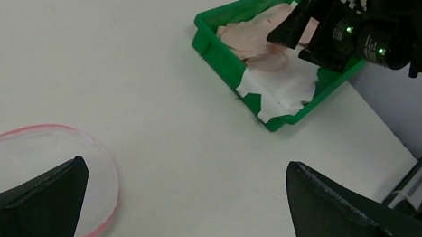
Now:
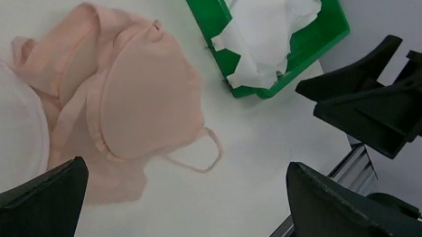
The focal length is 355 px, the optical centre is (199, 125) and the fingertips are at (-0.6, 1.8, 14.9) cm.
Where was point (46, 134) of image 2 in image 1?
[116, 176]
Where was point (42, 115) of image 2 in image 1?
[111, 163]
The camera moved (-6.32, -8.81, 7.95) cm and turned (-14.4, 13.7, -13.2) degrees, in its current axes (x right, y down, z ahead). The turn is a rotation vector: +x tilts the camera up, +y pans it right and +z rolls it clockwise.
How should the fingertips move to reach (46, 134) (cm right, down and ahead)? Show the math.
Match in image 1: (116, 176)
Lens distortion: small
With the camera's turn undone = (116, 176) rotated by (14.4, -13.7, 13.2) degrees = (19, 54)
Shift in y = 54 - 134 = -80 px
Pixels from centre = 54 - 125 = -71 px
Depth = (focal length × move down - pixels from centre × move ahead) / shift = (355 × (-8.81) - (-71) × 7.95) / (-80) = (-3127.55 - (-564.45)) / (-80) = -2563.1 / (-80) = 32.0 cm
Right of the camera = (x - centre x) × depth / focal length = (46 - 199) × 32.0 / 355 = -13.8 cm
Down from the camera = (y - centre y) × depth / focal length = (134 - 125) × 32.0 / 355 = 0.8 cm
From the fingertips = (right, down, depth) - fingertips = (-13.8, 0.8, 32.0) - (-0.6, 1.8, 14.9) = (-13.2, -1.0, 17.1) cm
Is that point where the fingertips would close? no
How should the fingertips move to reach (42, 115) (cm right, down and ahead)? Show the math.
Match in image 1: (111, 163)
Lens distortion: small
With the camera's turn undone = (111, 163) rotated by (14.4, -13.7, 13.2) degrees = (15, 39)
Shift in y = 39 - 115 = -76 px
Pixels from centre = 39 - 125 = -86 px
Depth = (focal length × move down - pixels from centre × move ahead) / shift = (355 × (-8.81) - (-86) × 7.95) / (-76) = (-3127.55 - (-683.7)) / (-76) = -2443.85 / (-76) = 32.2 cm
Right of the camera ≈ -14.4 cm
Down from the camera ≈ -0.9 cm
From the fingertips = (right, down, depth) - fingertips = (-14.4, -0.9, 32.2) - (-0.6, 1.8, 14.9) = (-13.8, -2.7, 17.3) cm
Is that point where the fingertips would close? no
